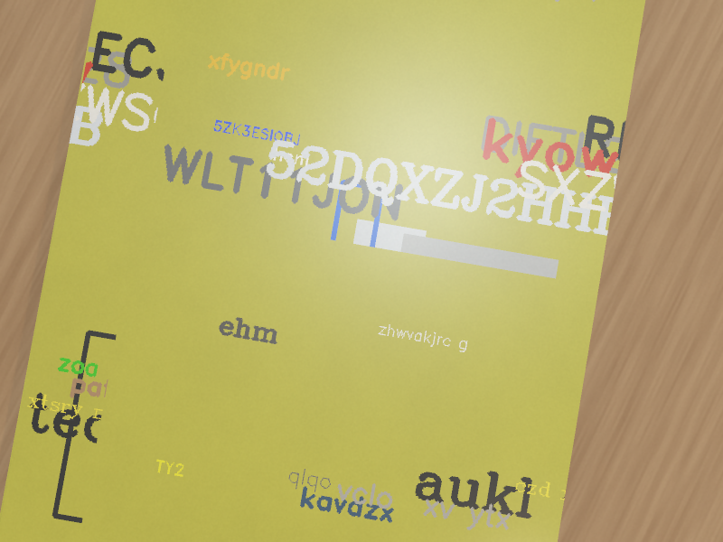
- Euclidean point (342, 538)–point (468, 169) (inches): 4.6
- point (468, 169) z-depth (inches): 7.6
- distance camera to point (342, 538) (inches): 7.4
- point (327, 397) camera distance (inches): 7.5
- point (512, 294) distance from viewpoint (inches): 7.5
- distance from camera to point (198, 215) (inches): 7.5
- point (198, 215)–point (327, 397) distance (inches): 2.6
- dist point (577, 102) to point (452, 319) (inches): 3.0
